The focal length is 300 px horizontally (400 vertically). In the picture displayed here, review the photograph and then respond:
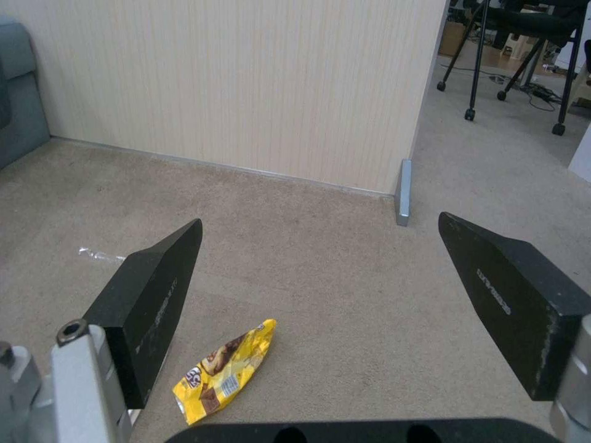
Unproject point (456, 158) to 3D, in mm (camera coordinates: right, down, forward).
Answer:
(736, -218, 1363)

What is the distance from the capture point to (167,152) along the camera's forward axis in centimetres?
108.4

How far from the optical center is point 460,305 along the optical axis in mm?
736

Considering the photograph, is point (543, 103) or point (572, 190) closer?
point (572, 190)

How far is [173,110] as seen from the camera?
1.018 metres

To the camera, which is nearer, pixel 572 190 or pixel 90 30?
pixel 90 30

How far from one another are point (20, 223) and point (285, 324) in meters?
0.725

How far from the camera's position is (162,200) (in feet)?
2.965

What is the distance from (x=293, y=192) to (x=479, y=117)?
1.498 m

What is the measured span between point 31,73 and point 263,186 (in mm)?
827

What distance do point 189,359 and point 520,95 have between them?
291.3 cm

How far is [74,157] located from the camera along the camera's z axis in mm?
1016

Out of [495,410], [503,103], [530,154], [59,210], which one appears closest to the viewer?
[495,410]

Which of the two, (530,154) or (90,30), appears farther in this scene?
(530,154)

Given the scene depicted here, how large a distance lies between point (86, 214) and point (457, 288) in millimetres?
1018

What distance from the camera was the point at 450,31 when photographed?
7.724 feet

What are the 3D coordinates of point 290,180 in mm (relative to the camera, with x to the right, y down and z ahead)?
(-20, -109, 1059)

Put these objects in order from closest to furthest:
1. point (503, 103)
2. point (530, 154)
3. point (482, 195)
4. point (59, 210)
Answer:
1. point (59, 210)
2. point (482, 195)
3. point (530, 154)
4. point (503, 103)

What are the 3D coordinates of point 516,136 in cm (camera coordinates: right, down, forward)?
(125.1, -36.1, 167.5)

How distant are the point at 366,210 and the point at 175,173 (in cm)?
65.1

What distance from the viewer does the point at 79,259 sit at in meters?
0.707

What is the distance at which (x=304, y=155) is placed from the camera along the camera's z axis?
1.035 m

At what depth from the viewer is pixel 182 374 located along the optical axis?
0.544m
